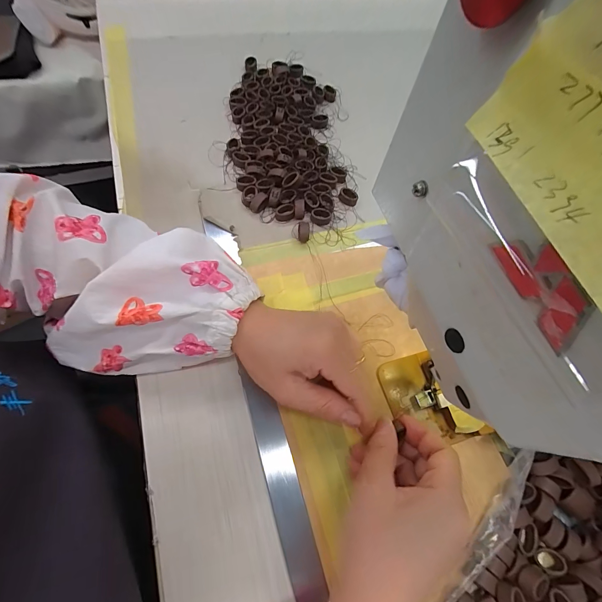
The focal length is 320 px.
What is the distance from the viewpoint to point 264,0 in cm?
52.9

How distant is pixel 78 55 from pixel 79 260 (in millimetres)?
556

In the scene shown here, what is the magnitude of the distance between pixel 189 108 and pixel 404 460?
0.693 metres

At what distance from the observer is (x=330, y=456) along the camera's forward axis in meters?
0.237

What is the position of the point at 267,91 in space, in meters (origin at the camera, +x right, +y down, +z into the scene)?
(-0.042, -0.256, 0.391)

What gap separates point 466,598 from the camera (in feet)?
0.658

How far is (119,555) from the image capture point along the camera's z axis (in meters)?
0.185

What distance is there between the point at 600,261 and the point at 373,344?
0.701 feet

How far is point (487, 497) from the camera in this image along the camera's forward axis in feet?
0.761

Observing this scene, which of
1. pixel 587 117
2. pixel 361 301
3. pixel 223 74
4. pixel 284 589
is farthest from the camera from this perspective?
pixel 223 74

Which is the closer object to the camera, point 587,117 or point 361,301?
point 587,117

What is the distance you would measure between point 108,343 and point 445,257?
0.225 m

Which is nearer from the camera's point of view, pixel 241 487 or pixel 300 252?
pixel 241 487

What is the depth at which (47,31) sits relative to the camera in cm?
52.5

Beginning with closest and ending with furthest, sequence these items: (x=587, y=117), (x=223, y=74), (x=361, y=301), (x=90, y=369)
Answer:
(x=587, y=117) → (x=90, y=369) → (x=361, y=301) → (x=223, y=74)

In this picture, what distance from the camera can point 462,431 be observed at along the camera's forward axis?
0.243m

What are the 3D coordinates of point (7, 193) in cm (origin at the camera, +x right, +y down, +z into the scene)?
(-19.2, -7.0, 20.8)

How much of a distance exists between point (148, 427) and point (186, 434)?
0.092 ft

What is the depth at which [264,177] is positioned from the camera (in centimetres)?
33.3

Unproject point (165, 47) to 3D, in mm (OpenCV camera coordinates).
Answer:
(-195, -364, 459)

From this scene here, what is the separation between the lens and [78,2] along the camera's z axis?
50.4 cm

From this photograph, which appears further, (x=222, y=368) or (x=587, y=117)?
(x=222, y=368)

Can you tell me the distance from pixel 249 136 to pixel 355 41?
0.290 metres
